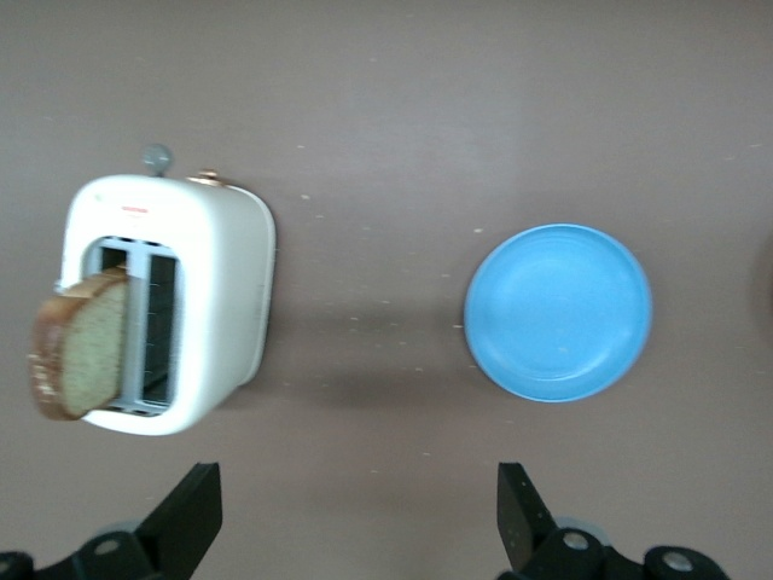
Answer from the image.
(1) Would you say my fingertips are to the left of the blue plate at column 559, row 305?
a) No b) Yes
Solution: b
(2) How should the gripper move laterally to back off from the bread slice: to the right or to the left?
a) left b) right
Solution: b
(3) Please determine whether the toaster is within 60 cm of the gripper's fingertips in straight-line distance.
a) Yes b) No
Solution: a
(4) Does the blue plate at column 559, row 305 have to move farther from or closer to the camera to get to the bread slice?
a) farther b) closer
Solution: b
